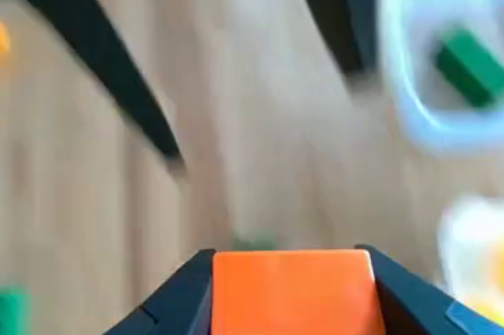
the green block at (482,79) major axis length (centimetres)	5.8
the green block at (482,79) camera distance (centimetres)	30.6
